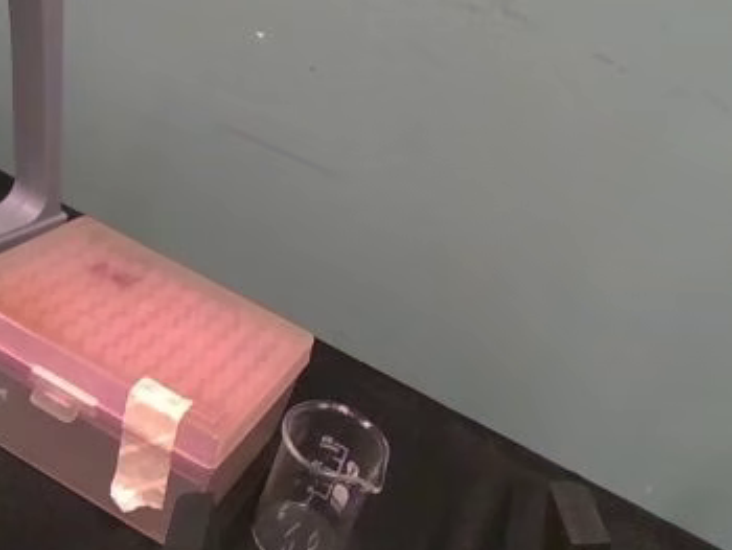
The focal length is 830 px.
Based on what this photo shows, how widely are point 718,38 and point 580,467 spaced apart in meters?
0.37

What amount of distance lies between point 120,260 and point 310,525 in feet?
0.42

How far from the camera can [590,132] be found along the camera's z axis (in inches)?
24.36

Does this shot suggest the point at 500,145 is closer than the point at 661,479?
Yes

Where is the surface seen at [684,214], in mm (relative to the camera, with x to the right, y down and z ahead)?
(236, -46, 617)

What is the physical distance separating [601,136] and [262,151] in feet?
0.93

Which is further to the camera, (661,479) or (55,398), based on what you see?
(661,479)

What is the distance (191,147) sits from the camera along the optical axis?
737mm

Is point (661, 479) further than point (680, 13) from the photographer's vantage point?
Yes

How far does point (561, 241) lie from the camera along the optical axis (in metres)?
0.66

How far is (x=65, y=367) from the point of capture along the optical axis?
0.28 metres

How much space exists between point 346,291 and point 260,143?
5.97 inches

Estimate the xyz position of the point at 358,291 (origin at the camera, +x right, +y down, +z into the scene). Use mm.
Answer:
(-7, 14, 734)

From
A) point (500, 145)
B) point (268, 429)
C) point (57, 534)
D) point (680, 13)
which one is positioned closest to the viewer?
point (57, 534)

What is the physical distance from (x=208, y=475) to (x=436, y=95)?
44.2cm

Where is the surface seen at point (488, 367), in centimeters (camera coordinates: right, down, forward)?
(10.4, 7.8, 71.6)

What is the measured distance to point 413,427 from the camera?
0.39 metres

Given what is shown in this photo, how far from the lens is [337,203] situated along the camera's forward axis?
0.71m

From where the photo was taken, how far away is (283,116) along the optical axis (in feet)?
2.28

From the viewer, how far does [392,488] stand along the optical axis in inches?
13.78

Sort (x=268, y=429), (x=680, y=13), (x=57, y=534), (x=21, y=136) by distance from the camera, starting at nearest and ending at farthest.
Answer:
(x=57, y=534)
(x=268, y=429)
(x=21, y=136)
(x=680, y=13)

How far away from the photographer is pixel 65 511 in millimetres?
284

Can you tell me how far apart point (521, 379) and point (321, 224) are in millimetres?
217
